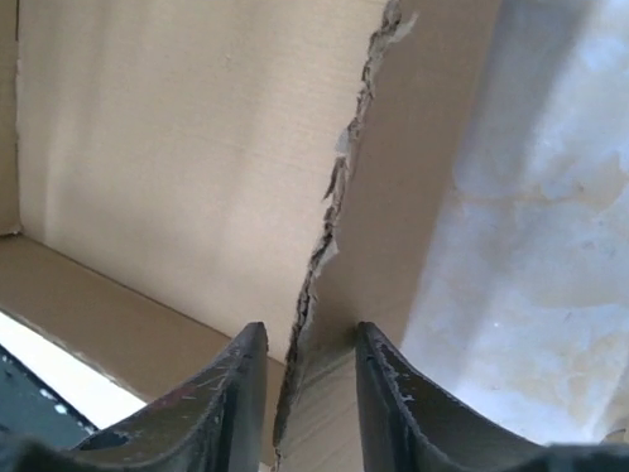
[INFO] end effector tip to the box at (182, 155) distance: 0.158 metres
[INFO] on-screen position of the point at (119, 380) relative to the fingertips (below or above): below
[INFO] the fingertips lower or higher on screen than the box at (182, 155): lower
